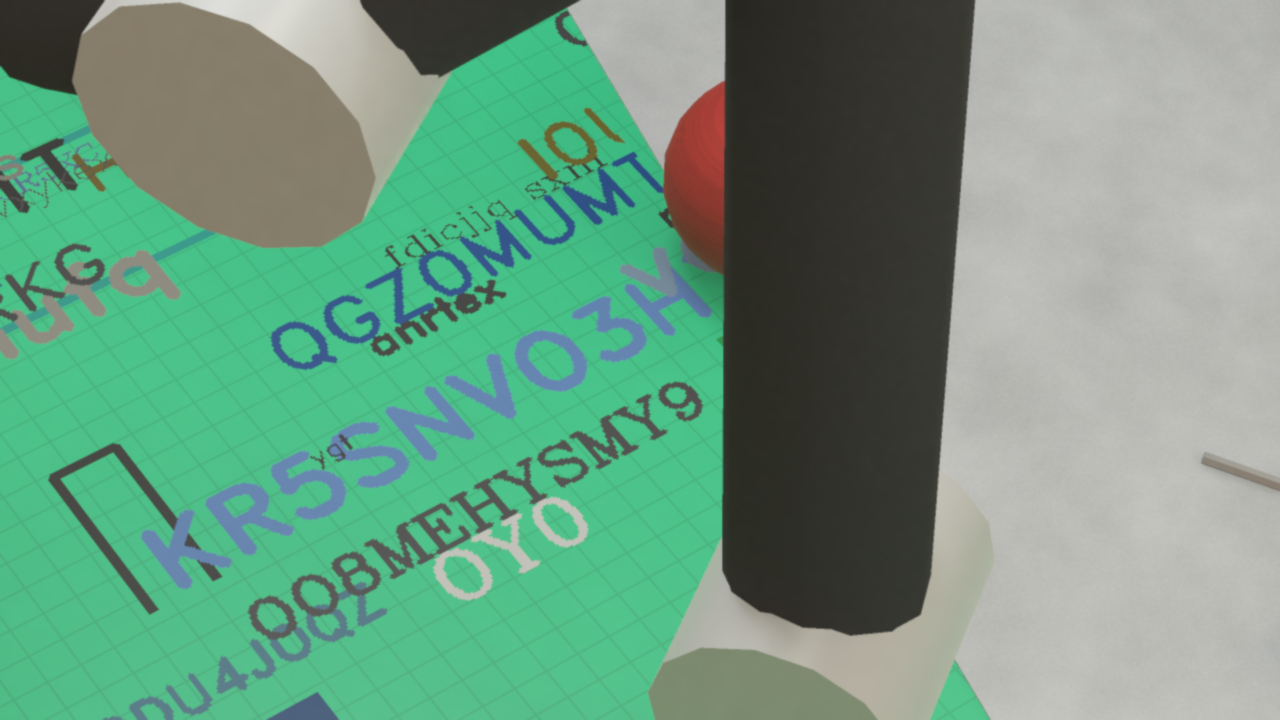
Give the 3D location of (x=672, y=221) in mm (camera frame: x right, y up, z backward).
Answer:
(10, 45, -1171)

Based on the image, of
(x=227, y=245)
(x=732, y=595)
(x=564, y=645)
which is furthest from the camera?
(x=227, y=245)

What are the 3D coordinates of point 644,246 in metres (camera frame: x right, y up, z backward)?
(0.001, 0.037, -1.198)

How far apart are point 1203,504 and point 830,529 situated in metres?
0.30

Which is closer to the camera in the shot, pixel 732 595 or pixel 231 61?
pixel 231 61

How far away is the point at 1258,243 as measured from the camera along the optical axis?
1.21 metres

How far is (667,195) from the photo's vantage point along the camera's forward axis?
3.829 feet

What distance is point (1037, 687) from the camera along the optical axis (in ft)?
3.57

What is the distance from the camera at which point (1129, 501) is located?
1.14 metres

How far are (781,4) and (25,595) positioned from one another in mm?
440

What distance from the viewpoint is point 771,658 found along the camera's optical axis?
0.89 m

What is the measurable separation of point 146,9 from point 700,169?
43.4cm

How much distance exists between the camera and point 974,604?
0.94 m

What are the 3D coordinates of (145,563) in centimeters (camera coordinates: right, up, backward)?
(-15.0, -6.2, -110.9)

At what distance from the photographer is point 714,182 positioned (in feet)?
3.76

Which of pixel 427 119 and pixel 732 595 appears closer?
pixel 732 595

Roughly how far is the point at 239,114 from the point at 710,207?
416 millimetres

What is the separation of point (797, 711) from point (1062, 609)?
0.22 m

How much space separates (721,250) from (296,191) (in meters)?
0.41

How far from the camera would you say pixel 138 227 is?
1197 millimetres

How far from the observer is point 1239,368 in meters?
1.17

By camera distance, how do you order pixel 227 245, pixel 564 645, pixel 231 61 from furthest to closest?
pixel 227 245 > pixel 564 645 > pixel 231 61
